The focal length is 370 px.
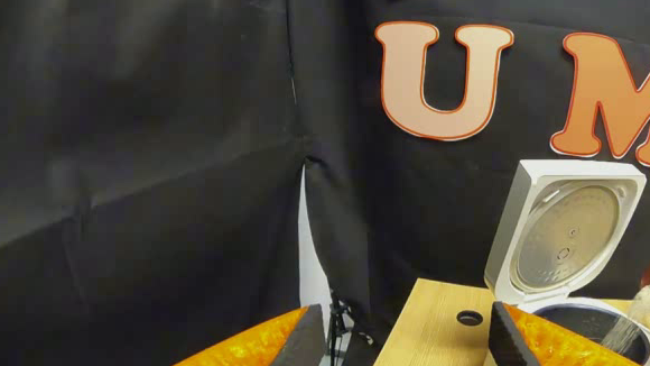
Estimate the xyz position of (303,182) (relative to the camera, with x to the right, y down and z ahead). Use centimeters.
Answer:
(-6.5, -0.1, 104.2)

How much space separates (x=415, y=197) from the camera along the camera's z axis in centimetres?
90.8

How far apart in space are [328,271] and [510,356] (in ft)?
3.363

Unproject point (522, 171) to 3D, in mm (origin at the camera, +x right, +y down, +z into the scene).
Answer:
(234, -14, 379)

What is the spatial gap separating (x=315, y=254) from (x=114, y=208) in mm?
697

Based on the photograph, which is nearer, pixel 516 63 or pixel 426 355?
pixel 426 355

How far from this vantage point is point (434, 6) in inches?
28.61

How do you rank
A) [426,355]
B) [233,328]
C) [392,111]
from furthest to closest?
1. [392,111]
2. [233,328]
3. [426,355]

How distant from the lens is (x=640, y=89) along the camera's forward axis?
53.0cm

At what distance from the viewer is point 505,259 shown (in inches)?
16.34

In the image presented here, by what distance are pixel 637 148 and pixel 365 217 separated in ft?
2.558

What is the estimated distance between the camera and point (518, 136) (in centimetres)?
71.4

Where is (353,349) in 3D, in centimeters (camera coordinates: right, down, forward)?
(7.0, 66.1, 113.0)

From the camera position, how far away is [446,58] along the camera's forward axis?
751 mm

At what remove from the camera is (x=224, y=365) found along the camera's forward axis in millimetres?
104

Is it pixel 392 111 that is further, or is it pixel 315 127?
pixel 315 127

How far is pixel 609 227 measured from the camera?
0.415m

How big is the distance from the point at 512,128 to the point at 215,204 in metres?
0.673

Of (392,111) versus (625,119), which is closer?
(625,119)

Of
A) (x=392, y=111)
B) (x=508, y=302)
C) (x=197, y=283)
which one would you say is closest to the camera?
(x=508, y=302)

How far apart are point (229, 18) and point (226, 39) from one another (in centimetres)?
5.7

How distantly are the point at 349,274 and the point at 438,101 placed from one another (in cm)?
65.6

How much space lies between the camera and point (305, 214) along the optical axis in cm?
106.7
